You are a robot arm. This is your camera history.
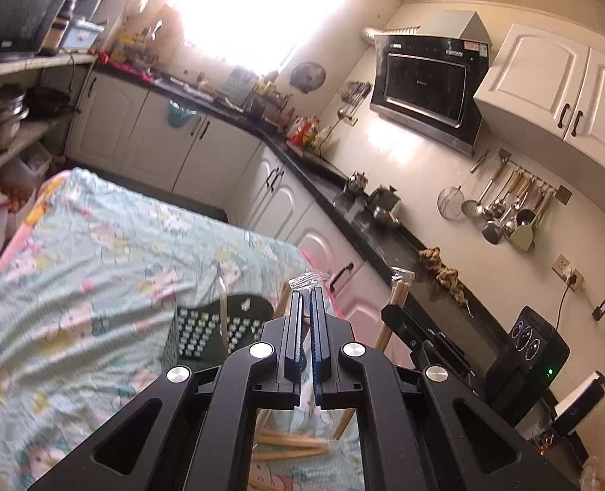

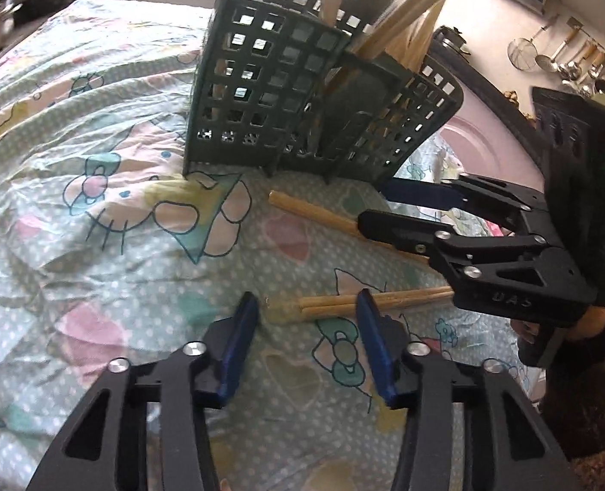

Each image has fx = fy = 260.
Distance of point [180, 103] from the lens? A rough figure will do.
17 cm
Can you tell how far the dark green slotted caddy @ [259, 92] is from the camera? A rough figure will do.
12 cm
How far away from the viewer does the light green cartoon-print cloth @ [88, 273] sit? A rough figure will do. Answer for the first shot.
34 cm
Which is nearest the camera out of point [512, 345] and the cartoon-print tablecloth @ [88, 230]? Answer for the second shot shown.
The cartoon-print tablecloth @ [88, 230]
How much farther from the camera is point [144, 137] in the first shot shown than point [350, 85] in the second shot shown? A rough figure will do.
119 cm
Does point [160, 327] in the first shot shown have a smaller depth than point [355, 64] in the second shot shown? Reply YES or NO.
NO
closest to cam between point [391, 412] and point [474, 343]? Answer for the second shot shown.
Point [391, 412]
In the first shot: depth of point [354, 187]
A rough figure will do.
138 cm
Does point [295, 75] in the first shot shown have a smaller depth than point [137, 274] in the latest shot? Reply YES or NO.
NO
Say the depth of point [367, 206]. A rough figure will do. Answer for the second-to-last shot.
132 cm
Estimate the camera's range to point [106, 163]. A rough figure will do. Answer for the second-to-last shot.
129 cm
